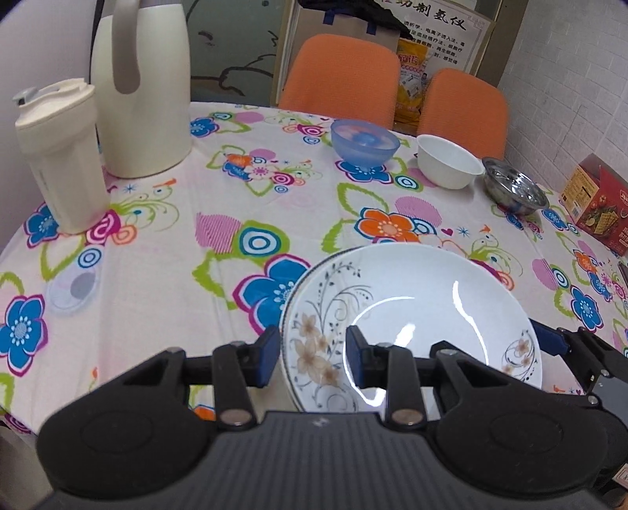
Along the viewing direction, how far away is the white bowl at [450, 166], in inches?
Somewhere near 14.3in.
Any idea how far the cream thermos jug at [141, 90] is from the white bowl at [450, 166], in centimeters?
Somewhere around 39.5cm.
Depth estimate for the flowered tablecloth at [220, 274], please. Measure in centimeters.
Approximately 23.3cm.
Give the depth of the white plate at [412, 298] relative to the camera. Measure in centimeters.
Looks like 20.5cm.
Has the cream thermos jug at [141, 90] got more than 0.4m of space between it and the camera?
No
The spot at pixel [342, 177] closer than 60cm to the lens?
Yes
